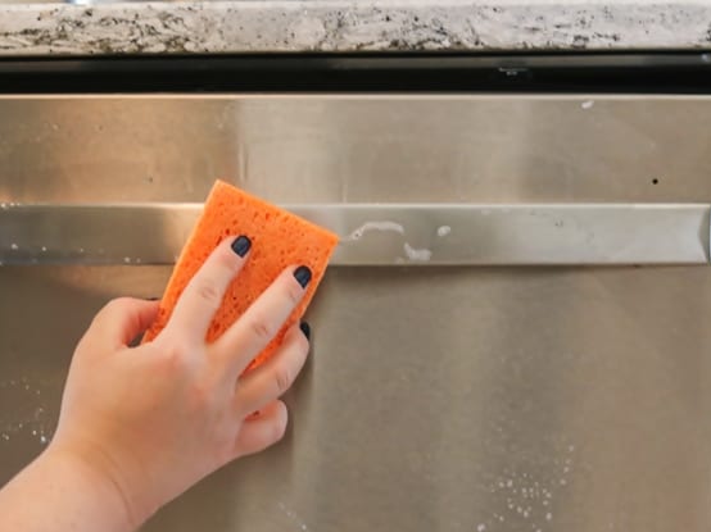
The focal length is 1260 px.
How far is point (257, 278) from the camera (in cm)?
70.8
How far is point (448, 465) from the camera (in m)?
0.74
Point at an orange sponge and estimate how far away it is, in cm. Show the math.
Location: (261, 258)
Opposite edges: (143, 337), (315, 224)
Size in the image = √((315 − 143)² + (337 − 224)²) = 206 px
Physical size ≈ 11.5 cm
Distance = focal length × physical size / size in the image = 1260 × 11.5 / 206 = 70.3 cm
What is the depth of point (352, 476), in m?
0.75
